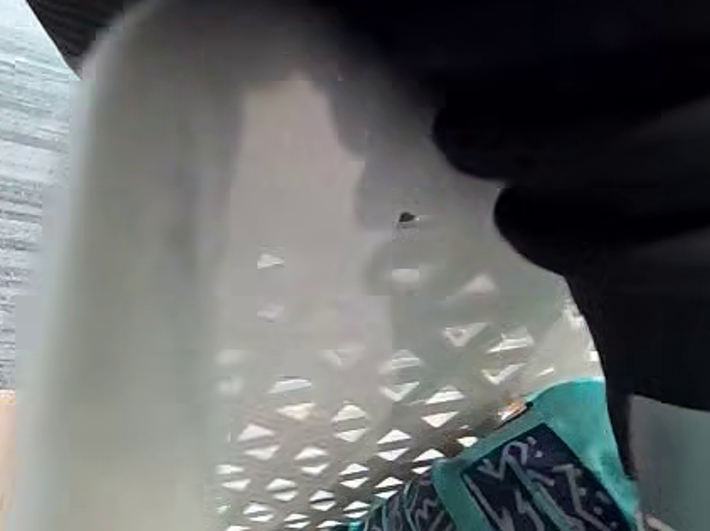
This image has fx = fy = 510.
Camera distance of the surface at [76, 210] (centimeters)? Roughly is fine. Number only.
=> 6
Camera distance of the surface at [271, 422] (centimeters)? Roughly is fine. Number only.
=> 11
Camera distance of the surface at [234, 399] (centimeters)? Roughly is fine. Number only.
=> 10
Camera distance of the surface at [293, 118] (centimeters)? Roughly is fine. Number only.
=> 6
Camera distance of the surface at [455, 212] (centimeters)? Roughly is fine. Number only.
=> 7
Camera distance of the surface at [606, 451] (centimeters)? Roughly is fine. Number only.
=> 11
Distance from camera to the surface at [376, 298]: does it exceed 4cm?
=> Yes.
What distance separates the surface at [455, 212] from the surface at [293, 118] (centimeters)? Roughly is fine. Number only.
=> 3
